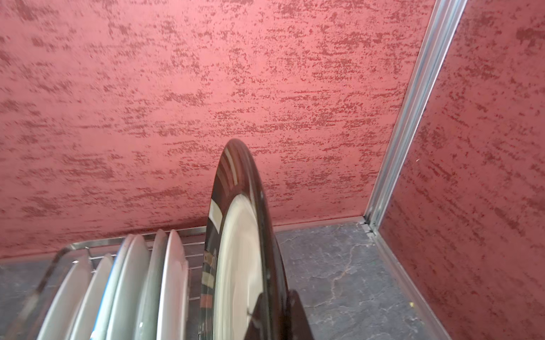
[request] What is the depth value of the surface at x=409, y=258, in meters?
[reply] Approx. 0.576 meters
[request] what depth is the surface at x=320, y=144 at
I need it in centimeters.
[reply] Approx. 53.1 centimeters
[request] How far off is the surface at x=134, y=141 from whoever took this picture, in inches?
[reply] Approx. 17.4 inches
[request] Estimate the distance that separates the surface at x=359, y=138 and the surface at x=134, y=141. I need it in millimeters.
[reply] Approx. 467 millimeters
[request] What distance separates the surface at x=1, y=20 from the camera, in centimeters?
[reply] Approx. 31.9 centimeters
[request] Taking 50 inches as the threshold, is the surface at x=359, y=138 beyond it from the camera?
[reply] No
